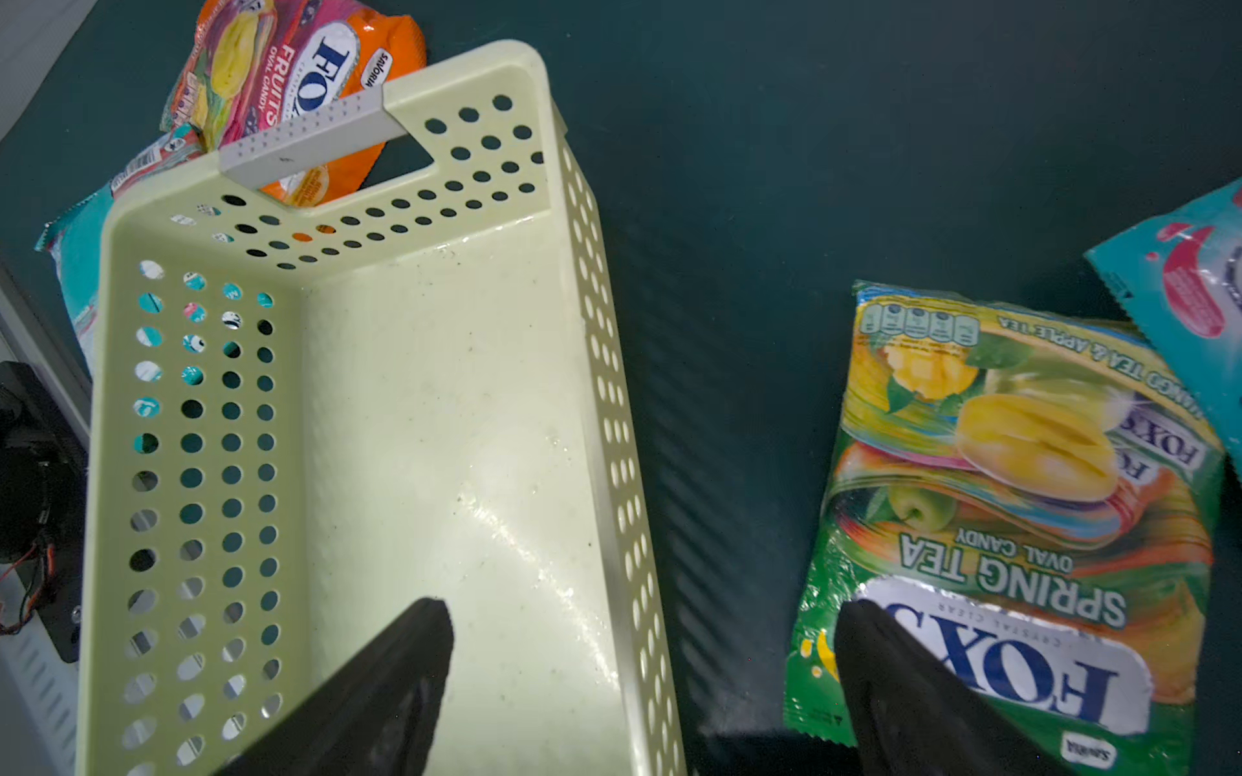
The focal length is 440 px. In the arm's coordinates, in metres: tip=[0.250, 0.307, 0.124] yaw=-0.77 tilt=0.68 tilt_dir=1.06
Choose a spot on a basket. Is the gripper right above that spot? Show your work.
Basket: pixel (364, 440)
Going straight down, the gripper lands at: (688, 542)
Offset right in the image ≈ -0.182 m
Offset up in the image ≈ 0.045 m
Image right, in the arm's axes = (cos(yaw), sin(yaw)) = (cos(-0.77), sin(-0.77)) = (0.718, -0.696)
Image up, in the arm's axes = (-sin(yaw), cos(yaw)) = (0.696, 0.718)
Move = offset right * image right + offset up * image up = -0.182 * (0.718, -0.696) + 0.045 * (0.696, 0.718) = (-0.099, 0.159) m
New position = tip + move = (0.250, 0.307) + (-0.099, 0.159) = (0.151, 0.466) m
Distance to move = sqrt((-0.099)^2 + 0.159^2) = 0.187 m
Lined up (within 0.02 m)? 0.187 >= 0.02, so no
